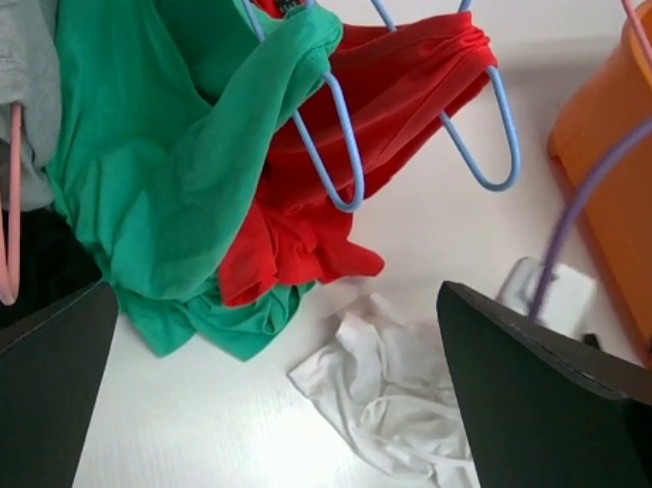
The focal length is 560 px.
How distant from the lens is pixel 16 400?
0.09 m

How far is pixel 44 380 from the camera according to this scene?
103mm

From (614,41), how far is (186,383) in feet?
2.27

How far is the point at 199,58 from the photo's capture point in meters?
0.37

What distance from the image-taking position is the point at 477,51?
0.24 metres

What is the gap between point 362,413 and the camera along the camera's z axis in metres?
0.49

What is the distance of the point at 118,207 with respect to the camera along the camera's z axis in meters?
0.42

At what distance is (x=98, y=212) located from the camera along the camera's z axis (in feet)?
1.37

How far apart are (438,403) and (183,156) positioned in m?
0.32

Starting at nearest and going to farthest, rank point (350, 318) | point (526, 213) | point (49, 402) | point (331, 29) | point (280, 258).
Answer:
point (49, 402), point (331, 29), point (280, 258), point (350, 318), point (526, 213)

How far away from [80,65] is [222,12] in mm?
138

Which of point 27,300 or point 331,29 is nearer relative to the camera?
point 331,29

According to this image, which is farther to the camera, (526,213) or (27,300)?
(526,213)

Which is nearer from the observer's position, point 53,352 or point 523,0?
point 53,352

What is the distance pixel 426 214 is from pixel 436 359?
0.15 meters

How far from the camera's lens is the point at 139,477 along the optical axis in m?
0.43

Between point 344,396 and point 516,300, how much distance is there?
0.22m

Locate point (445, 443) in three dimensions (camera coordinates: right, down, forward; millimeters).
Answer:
(101, 170, 486)

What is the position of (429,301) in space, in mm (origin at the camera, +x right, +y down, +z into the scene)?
(99, 55, 548)

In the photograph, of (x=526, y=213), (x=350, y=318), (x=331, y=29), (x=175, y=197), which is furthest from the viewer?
(x=526, y=213)

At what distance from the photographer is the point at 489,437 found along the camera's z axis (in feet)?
0.39

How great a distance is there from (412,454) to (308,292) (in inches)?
6.55

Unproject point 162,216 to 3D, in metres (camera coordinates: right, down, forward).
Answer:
(-0.119, -0.020, 0.397)
